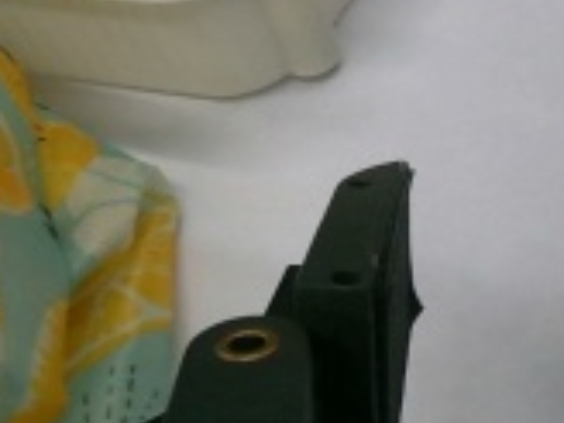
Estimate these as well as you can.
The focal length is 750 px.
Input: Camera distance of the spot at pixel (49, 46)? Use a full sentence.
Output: The spot at pixel (49, 46) sits 233 mm from the camera.
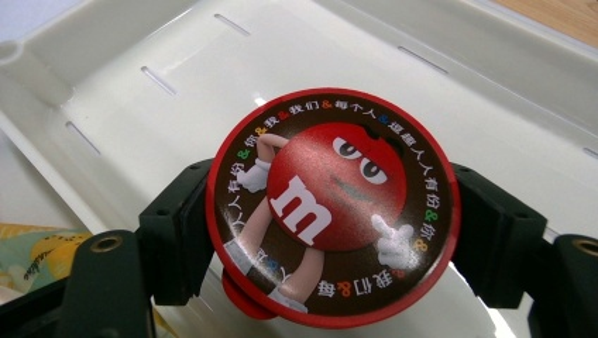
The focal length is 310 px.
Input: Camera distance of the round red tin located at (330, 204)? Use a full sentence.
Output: The round red tin located at (330, 204) sits 79 mm from the camera.
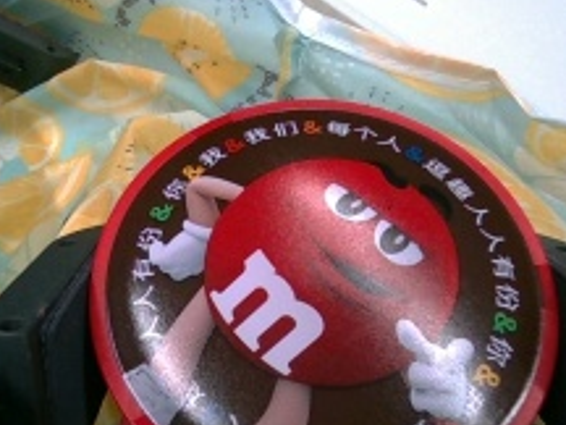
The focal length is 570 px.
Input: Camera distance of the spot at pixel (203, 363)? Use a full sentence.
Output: The spot at pixel (203, 363) sits 78 mm from the camera.
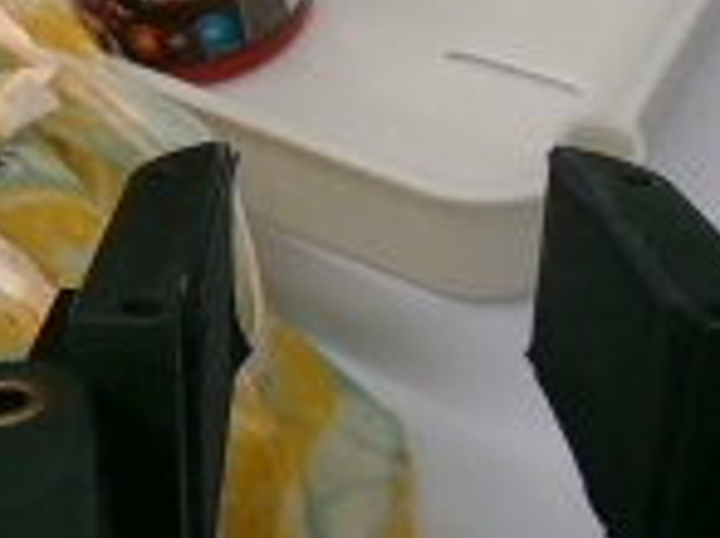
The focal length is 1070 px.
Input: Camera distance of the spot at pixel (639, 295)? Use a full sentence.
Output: The spot at pixel (639, 295) sits 83 mm from the camera.
